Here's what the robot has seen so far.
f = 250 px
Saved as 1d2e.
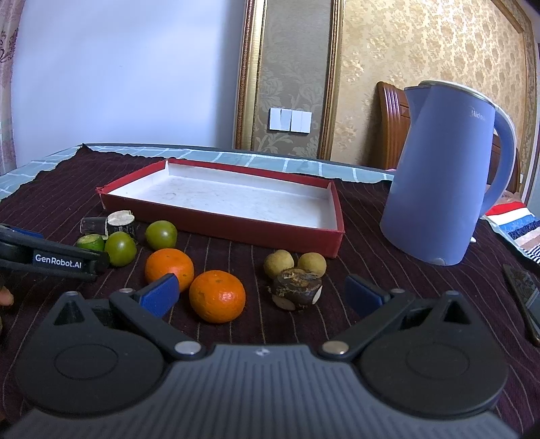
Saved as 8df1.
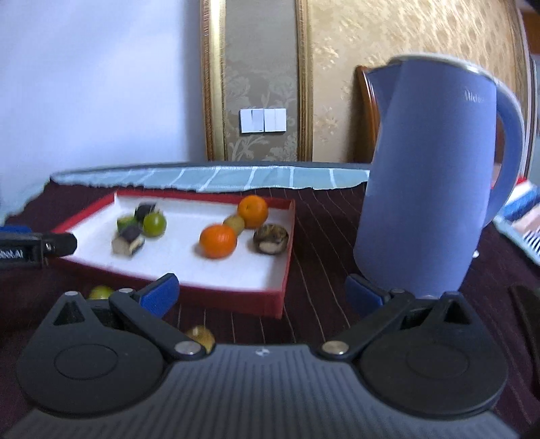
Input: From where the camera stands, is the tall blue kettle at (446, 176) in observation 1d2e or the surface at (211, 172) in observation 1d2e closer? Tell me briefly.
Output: the tall blue kettle at (446, 176) in observation 1d2e
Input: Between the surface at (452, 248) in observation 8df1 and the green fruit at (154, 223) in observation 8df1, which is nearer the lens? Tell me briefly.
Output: The surface at (452, 248) in observation 8df1 is the nearer one.
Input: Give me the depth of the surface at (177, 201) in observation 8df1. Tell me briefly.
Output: Around 38.5 centimeters.
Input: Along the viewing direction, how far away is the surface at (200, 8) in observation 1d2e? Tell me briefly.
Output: Its depth is about 78.8 centimeters.
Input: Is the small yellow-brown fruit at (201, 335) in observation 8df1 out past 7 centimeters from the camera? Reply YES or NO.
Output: YES
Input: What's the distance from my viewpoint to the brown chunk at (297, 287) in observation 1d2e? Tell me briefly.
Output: I'd say 19.3 centimeters.
